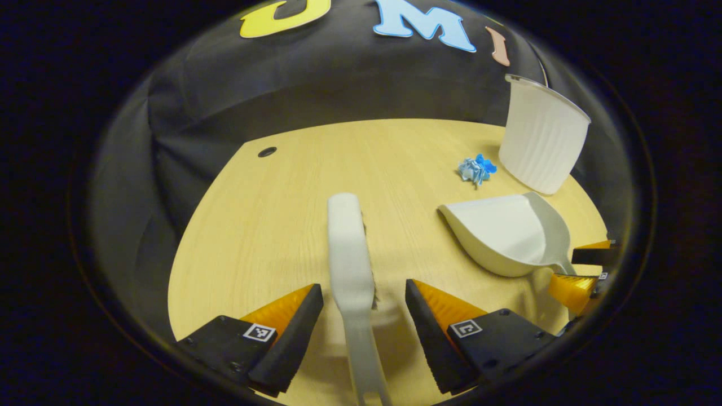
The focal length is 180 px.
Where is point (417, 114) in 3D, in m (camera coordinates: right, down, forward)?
(0.193, -0.357, 0.522)

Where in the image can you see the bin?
(542, 141)

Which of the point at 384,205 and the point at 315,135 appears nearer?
the point at 384,205

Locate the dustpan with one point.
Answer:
(502, 234)

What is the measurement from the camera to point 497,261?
0.520ft

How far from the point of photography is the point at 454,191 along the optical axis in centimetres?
29.2

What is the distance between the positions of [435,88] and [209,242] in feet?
2.50

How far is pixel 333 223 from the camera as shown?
0.20 metres

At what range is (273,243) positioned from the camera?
239 mm

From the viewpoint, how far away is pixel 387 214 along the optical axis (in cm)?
26.7

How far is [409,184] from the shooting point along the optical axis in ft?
1.02

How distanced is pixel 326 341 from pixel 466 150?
20.45 inches

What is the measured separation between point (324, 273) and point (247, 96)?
0.59 m

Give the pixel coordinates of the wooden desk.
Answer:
[271,214]

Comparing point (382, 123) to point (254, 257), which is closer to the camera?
point (254, 257)

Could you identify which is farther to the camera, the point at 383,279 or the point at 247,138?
the point at 247,138

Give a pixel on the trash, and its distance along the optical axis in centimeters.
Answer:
(475, 168), 28.2 centimeters

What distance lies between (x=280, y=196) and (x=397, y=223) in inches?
8.50

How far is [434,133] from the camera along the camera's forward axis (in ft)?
1.50

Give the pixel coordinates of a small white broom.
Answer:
(350, 254)

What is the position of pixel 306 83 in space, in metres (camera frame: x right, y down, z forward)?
(-0.158, -0.409, 0.391)

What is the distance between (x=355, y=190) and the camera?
1.015 feet
